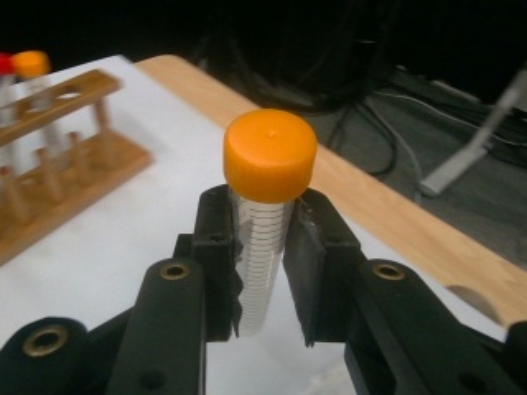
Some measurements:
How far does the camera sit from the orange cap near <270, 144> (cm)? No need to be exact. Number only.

6

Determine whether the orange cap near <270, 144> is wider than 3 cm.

nope

